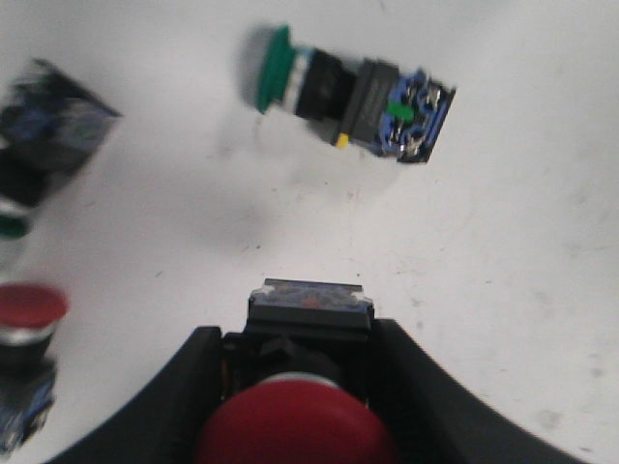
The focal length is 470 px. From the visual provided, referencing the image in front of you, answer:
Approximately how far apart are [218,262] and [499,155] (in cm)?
14.2

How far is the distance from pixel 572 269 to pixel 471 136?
0.08 m

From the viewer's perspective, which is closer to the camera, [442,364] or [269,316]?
[269,316]

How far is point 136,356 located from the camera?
0.779ft

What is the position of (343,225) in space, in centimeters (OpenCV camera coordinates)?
(1.6, 0.7, 22.6)

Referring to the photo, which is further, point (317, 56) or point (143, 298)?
point (143, 298)

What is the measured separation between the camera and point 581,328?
22.4 cm

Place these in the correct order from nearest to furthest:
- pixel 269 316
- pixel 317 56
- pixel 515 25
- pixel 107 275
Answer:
pixel 269 316 < pixel 317 56 < pixel 515 25 < pixel 107 275

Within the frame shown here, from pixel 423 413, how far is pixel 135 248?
0.20m

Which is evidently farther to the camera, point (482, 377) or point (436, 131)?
point (482, 377)

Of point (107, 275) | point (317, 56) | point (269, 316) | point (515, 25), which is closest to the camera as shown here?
point (269, 316)

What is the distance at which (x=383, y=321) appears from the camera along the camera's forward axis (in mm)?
104

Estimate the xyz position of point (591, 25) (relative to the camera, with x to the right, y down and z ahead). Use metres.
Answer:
(0.124, -0.082, 0.211)

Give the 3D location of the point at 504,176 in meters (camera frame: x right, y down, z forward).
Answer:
(0.090, -0.016, 0.220)

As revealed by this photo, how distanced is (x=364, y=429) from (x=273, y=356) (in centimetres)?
2.5

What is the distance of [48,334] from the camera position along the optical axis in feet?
0.74

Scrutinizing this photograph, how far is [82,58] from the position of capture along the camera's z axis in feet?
0.73

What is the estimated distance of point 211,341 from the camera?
0.318 feet

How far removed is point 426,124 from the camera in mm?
193

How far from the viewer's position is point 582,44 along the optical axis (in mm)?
212

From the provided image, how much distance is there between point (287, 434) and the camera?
0.07m

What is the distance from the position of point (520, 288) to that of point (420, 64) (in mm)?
114
